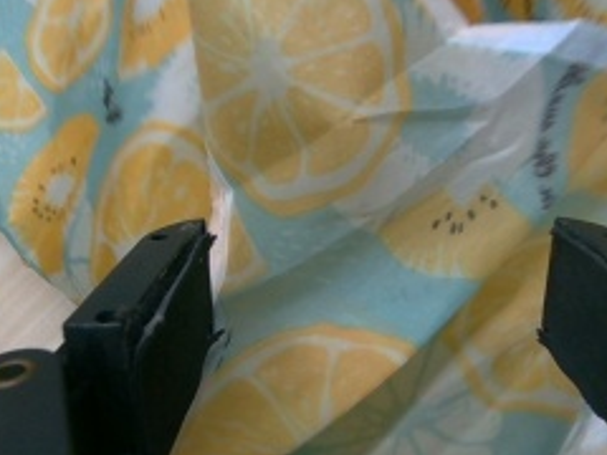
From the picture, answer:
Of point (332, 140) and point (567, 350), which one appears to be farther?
point (332, 140)

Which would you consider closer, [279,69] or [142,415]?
[142,415]

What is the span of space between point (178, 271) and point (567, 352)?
6.5cm

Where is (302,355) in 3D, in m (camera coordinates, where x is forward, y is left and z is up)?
(0.138, 0.000, -0.032)

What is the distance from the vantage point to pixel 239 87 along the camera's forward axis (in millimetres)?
130

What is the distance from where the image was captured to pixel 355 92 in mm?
131

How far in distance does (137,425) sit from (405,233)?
87mm

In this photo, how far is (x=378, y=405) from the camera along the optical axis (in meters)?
0.146

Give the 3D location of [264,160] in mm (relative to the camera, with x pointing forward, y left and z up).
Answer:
(133, 9, 16)

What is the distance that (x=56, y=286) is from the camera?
0.182m

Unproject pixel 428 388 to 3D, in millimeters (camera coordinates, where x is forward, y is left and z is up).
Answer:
(146, -34, -43)

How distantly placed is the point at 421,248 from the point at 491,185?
26mm

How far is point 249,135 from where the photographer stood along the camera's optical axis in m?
0.132

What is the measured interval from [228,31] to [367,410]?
102 mm

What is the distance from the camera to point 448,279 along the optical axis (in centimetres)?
13.7

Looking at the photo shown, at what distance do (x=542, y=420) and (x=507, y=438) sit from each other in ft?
0.036

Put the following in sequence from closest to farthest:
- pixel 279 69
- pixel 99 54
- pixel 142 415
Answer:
pixel 142 415 < pixel 279 69 < pixel 99 54

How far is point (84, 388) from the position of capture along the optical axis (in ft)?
0.228

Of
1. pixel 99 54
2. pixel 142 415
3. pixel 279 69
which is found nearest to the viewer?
pixel 142 415

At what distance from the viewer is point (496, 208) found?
5.57 inches

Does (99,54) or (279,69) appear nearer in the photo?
(279,69)

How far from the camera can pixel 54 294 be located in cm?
19.2
